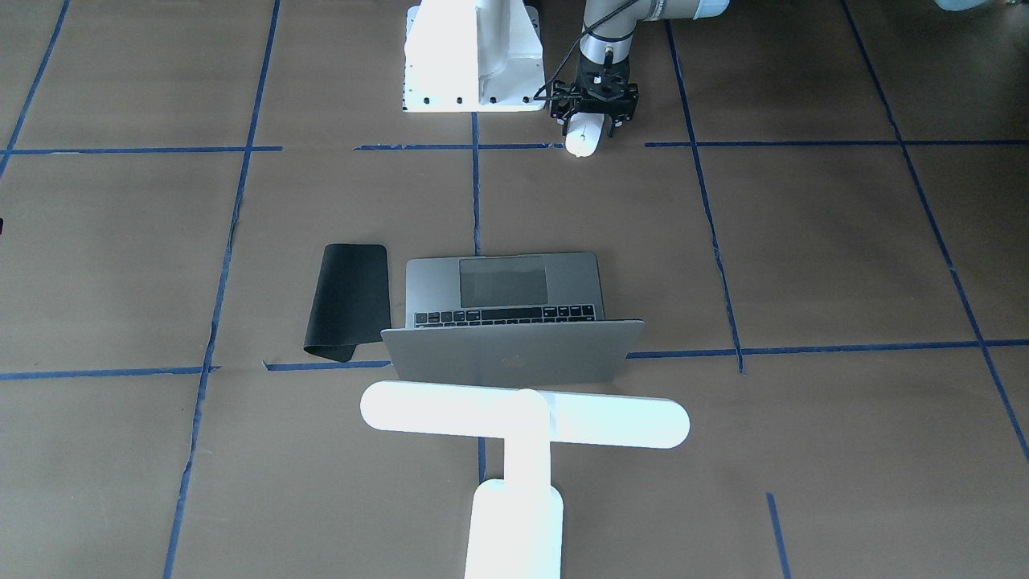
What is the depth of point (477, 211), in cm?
94.3
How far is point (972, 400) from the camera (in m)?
0.85
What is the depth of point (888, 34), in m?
1.17
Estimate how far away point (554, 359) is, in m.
0.72
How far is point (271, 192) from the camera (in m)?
0.94
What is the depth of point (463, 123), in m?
1.02
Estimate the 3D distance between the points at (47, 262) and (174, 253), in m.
0.19
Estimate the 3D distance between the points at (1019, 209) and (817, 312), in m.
0.47
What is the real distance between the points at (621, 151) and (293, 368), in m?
0.67
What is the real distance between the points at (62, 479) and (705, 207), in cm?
104.5
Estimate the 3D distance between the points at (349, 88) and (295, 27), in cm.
19.2
